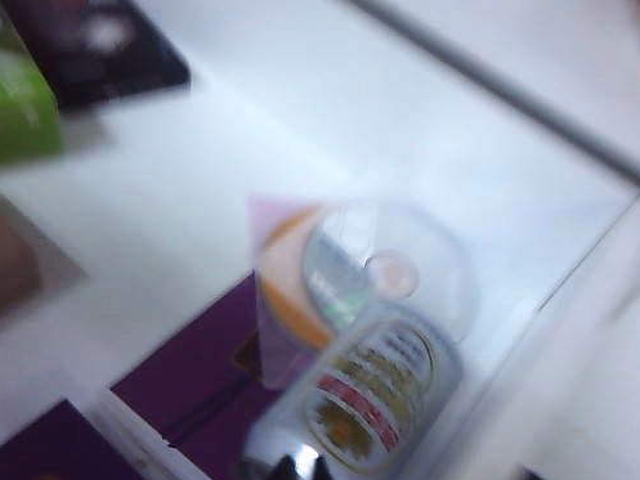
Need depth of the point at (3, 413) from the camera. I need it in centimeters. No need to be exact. about 28 centimetres
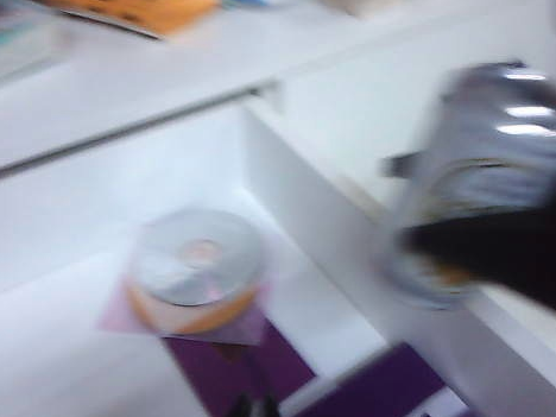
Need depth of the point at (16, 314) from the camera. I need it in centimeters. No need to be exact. about 48 centimetres
